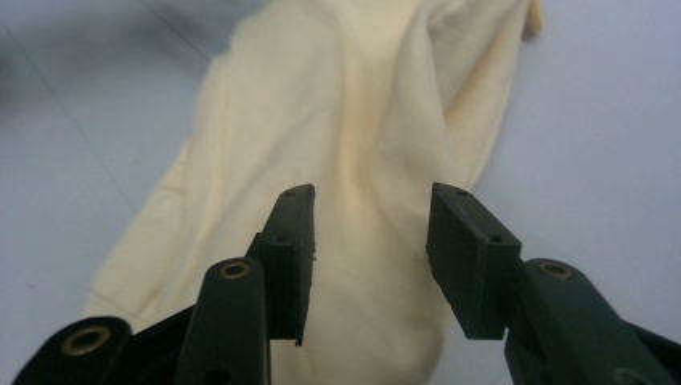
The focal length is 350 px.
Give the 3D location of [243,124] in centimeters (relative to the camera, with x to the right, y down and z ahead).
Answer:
(-5.2, -3.7, 18.9)

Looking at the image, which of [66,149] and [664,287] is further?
[66,149]

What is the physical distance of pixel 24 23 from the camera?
0.277m

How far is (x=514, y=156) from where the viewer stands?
0.183m

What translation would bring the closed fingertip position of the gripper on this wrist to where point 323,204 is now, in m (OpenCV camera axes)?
(-0.016, -0.001, 0.049)

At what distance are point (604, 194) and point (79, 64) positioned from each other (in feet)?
1.118

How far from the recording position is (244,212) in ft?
0.526

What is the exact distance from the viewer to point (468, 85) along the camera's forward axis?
0.190 m

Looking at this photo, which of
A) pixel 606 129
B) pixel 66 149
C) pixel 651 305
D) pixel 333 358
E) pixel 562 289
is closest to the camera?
pixel 562 289

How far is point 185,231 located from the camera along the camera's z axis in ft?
0.565

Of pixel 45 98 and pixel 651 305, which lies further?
pixel 45 98

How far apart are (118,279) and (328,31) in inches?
7.09

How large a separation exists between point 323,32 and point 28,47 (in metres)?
0.232

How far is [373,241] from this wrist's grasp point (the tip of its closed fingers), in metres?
0.044

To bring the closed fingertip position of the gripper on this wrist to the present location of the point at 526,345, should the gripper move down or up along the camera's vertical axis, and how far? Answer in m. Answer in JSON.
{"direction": "down", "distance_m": 0.022}

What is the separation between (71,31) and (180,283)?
9.62 inches

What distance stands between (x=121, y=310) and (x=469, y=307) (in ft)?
0.523

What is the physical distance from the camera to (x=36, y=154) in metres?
0.213

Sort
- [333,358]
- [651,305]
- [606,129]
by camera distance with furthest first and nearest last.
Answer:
1. [606,129]
2. [651,305]
3. [333,358]

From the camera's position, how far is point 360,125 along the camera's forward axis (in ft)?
0.601

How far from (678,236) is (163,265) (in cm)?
24.0

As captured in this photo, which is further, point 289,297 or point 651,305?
point 651,305

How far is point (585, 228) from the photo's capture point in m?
0.162

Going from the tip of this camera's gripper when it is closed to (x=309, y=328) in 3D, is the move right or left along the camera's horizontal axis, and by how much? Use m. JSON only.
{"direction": "left", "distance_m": 0.020}

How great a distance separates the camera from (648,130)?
184 mm

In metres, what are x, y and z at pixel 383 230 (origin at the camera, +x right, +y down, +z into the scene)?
(0.019, 0.017, 0.156)

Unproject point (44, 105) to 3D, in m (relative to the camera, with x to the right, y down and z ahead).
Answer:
(-0.199, -0.059, 0.233)
